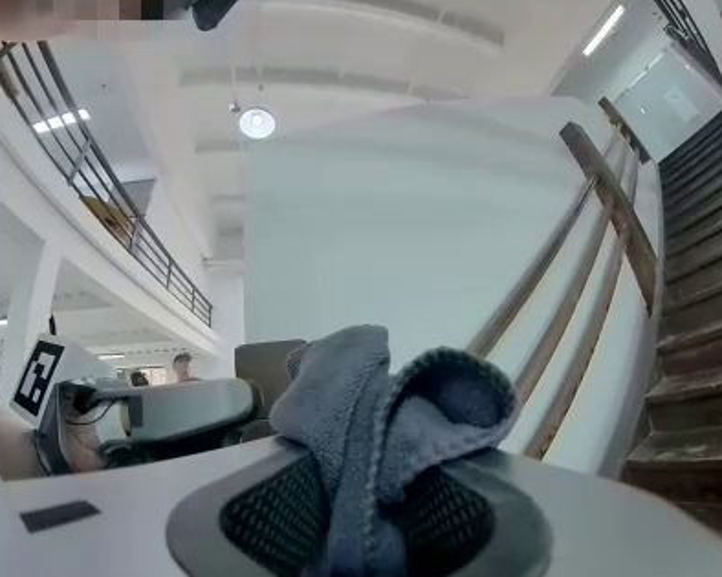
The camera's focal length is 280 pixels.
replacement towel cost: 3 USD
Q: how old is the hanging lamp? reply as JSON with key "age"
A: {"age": "can't tell from the photo"}
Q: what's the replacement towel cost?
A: 3 USD
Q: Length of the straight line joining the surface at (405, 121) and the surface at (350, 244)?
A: 29.7 inches
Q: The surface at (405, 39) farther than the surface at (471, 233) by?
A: 98.8 inches
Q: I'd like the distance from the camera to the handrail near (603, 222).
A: 47.8 inches
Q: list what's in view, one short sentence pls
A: A blue-grey cloth at the gripper, wooden stairs with rails, a white wall, a hanging lamp, an upper balcony railing and people in the background.
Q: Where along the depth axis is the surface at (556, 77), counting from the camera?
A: 119.3 inches
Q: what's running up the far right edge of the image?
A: a flight of stairs
